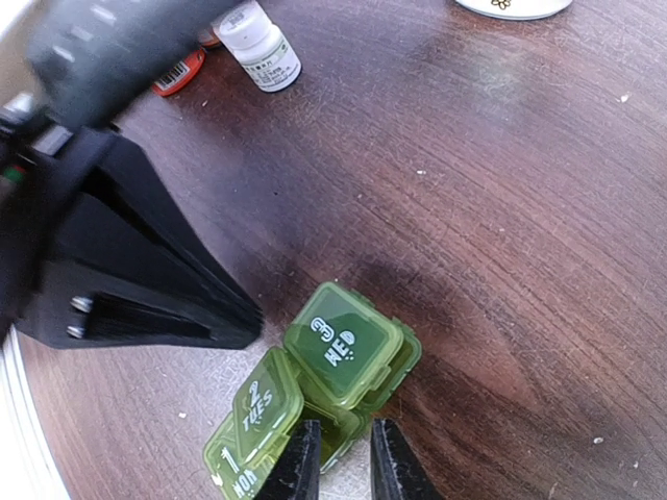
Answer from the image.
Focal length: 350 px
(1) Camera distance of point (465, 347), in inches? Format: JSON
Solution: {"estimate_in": 4.7}
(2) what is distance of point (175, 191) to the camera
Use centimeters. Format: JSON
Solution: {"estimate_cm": 20.0}
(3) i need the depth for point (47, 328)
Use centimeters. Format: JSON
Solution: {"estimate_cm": 8.1}
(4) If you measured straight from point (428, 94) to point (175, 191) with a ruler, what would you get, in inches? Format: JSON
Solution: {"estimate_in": 6.1}
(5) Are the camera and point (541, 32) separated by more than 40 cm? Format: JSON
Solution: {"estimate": false}
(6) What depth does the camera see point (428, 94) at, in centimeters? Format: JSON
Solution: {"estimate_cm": 15.9}
